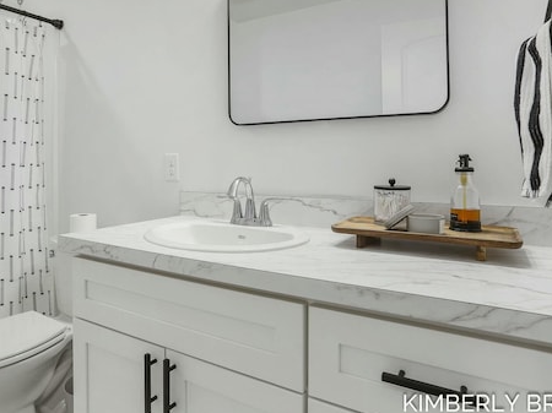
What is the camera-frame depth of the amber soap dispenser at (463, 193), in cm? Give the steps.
Opposite edges: (465, 153), (465, 231)
Real size across the line of sight ≈ 19.6 cm
Apparent size = 231 - 153 = 78 px
Focal length ≈ 400 px
Distance = focal length * real size / apparent size = 400 * 19.6 / 78 = 100.5 cm
